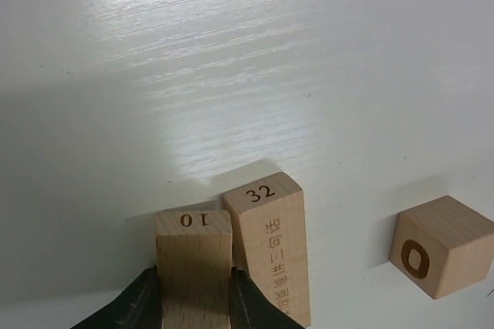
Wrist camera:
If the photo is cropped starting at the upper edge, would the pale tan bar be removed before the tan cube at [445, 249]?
No

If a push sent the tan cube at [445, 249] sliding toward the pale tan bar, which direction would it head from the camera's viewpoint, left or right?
Left

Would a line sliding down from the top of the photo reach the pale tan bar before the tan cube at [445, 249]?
No

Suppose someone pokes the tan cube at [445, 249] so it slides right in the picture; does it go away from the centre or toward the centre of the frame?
Away from the centre

